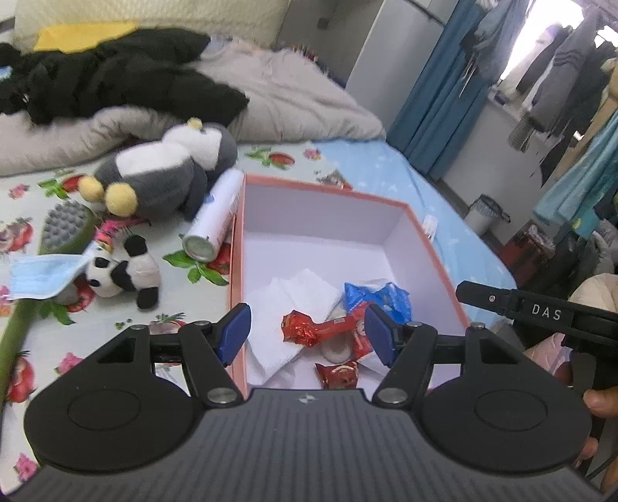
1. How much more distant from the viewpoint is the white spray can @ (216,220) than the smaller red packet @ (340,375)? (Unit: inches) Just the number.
3.6
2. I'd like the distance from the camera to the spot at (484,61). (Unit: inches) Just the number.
40.5
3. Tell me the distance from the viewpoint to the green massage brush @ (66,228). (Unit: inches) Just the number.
13.0
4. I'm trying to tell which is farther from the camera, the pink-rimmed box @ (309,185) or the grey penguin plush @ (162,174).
pink-rimmed box
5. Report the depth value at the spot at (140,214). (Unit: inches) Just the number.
15.1
